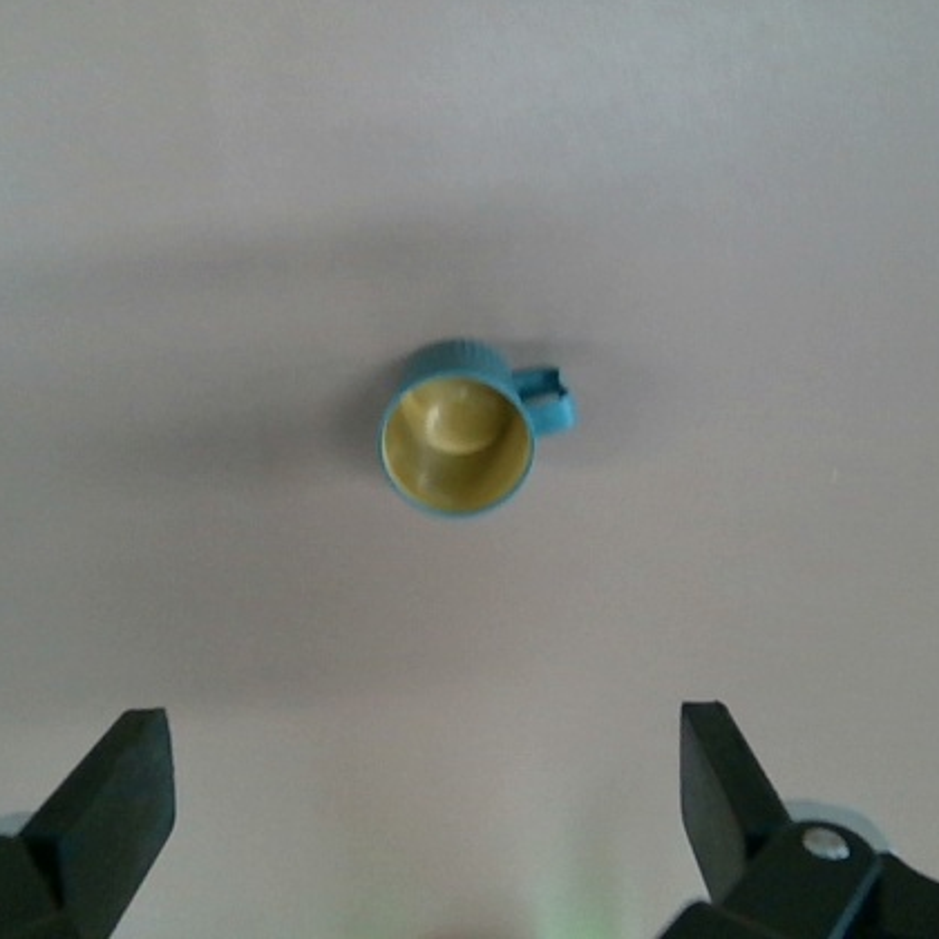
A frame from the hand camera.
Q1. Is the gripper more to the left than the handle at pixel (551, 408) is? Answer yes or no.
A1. Yes

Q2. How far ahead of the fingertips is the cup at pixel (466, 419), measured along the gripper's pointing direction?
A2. 38.6 cm

